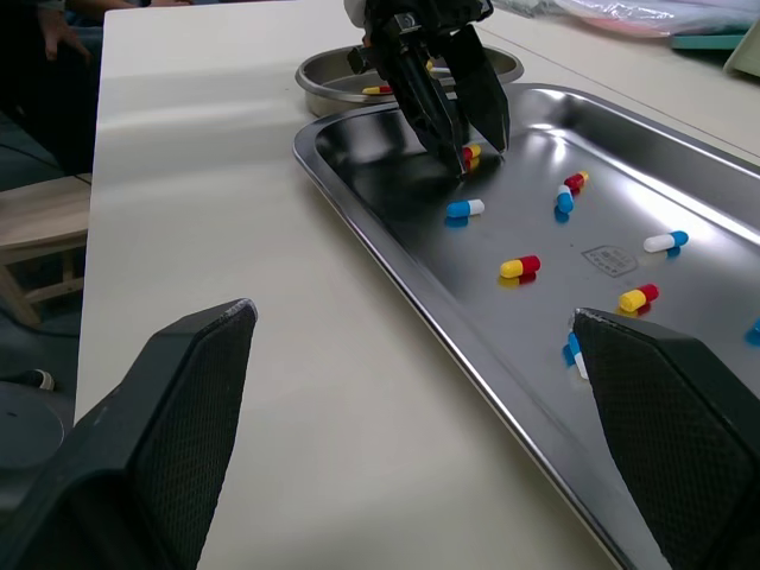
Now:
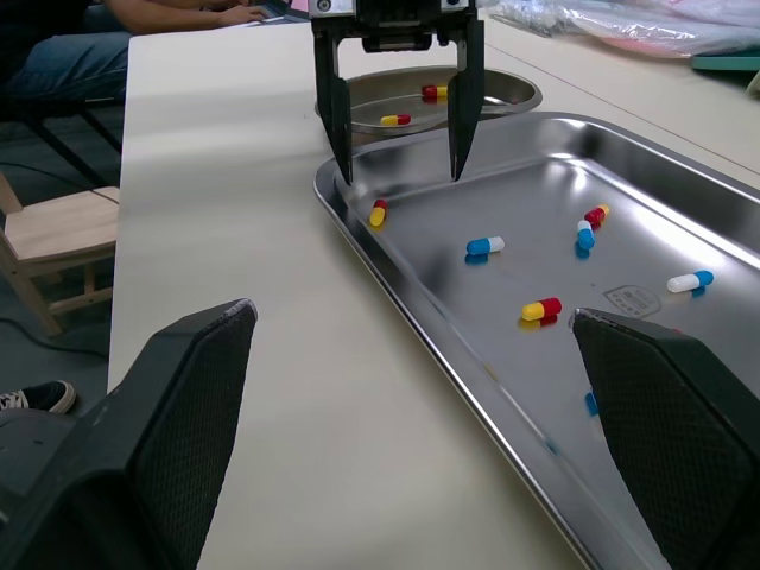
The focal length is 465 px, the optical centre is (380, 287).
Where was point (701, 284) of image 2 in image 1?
[676, 244]
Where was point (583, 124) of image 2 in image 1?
[565, 95]
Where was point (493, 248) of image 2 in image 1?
[473, 211]
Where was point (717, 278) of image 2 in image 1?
[691, 238]
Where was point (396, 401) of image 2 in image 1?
[375, 355]
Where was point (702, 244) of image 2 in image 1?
[678, 207]
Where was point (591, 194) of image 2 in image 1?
[572, 162]
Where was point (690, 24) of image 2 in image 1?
[670, 4]
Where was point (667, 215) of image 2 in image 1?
[645, 181]
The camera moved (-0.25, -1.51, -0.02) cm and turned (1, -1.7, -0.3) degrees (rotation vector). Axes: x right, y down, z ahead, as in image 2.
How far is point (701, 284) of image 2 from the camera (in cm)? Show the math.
Match in image 1: (676, 244)
Lens distortion: small
Without the rotation = (676, 244) rotated by (-1, 1.7, 0.3) degrees = (696, 253)
Parallax in y = 253 − 284 = -31 px
Pixels from centre = 253 − 287 = -34 px
Depth = (focal length × move down − pixels from centre × move ahead) ÷ parallax = (465 × (-1.51) − (-34) × (-0.02)) ÷ (-31) = (-702.15 − 0.68) ÷ (-31) = -702.83 ÷ (-31) = 22.7 cm
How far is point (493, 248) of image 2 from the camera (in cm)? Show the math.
Match in image 1: (473, 211)
Lens distortion: small
Without the rotation = (473, 211) rotated by (-1, 1.7, 0.3) degrees = (488, 219)
Parallax in y = 219 − 248 = -29 px
Pixels from centre = 219 − 287 = -68 px
Depth = (focal length × move down − pixels from centre × move ahead) ÷ parallax = (465 × (-1.51) − (-68) × (-0.02)) ÷ (-29) = (-702.15 − 1.36) ÷ (-29) = -703.51 ÷ (-29) = 24.3 cm
